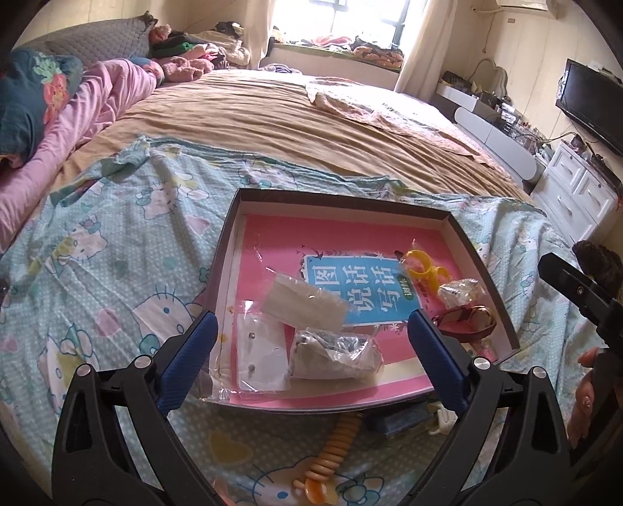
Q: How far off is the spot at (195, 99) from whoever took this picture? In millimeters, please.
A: 658 mm.
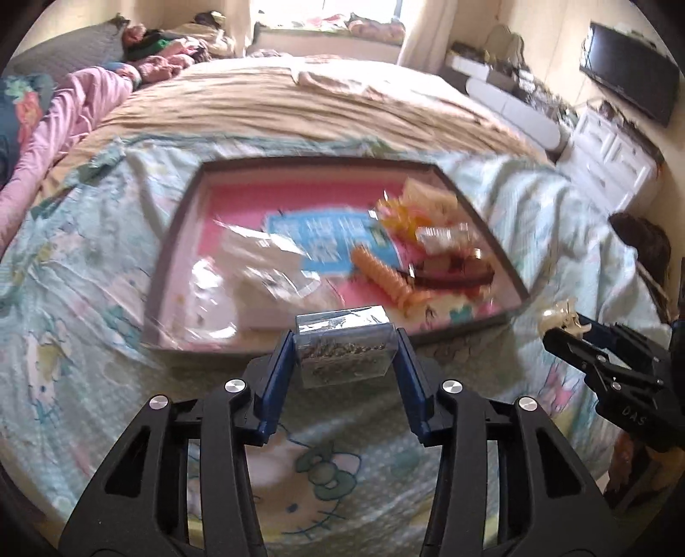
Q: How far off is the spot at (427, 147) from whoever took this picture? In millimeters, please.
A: 438 mm.
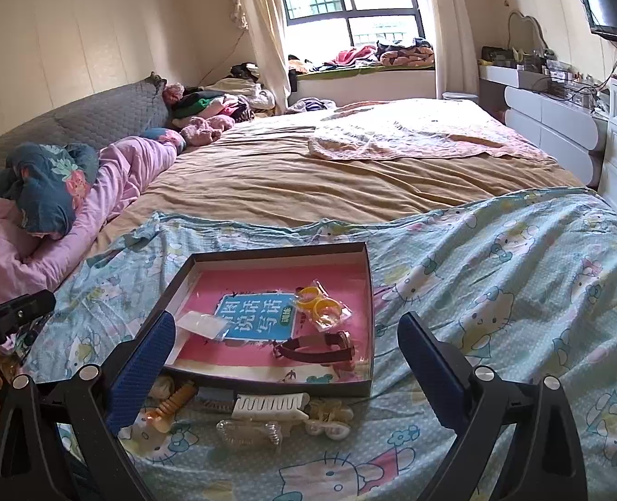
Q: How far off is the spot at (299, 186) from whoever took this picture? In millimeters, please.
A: 703 mm.
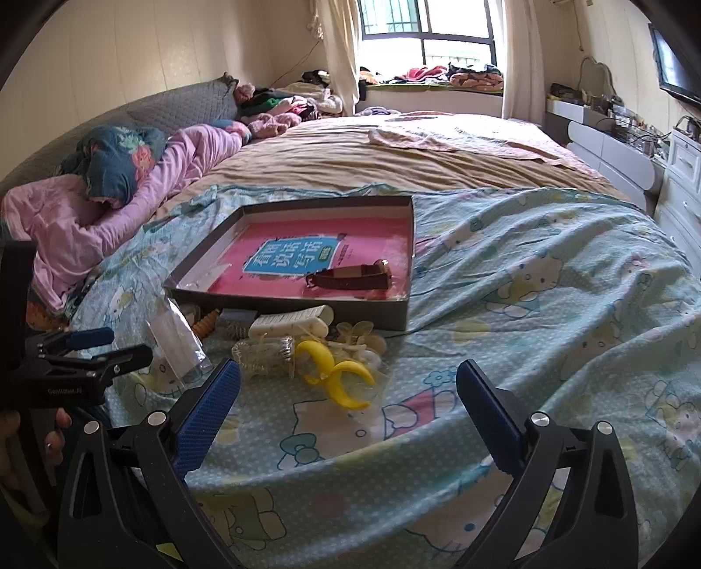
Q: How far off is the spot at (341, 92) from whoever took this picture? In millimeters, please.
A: 2038 mm.
